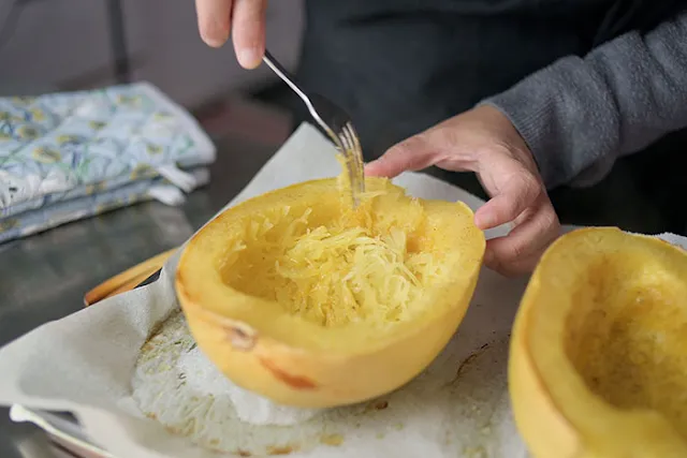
Checking: how far is the yellow squash half located at (329, 290) from the metal fork located at (330, 126)?
(A) 108 mm (B) 187 mm (C) 62 mm (D) 36 mm
(A)
For my lab report, what is the width of the yellow squash half located at (329, 290)?
(A) 134 mm (B) 489 mm (C) 207 mm (D) 318 mm
(A)
Estimate how far from the lens the metal fork located at (330, 126) is.
(A) 141 mm (B) 706 mm (C) 242 mm (D) 413 mm
(B)
